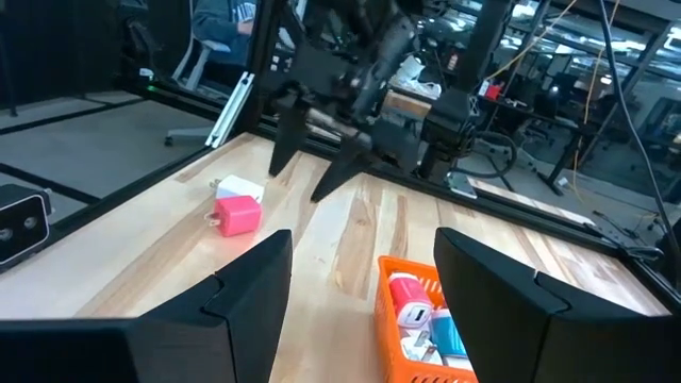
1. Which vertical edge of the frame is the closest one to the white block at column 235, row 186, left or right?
Left
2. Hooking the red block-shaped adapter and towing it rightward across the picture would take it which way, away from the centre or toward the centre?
Toward the centre
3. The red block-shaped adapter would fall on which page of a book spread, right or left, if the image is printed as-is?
Left
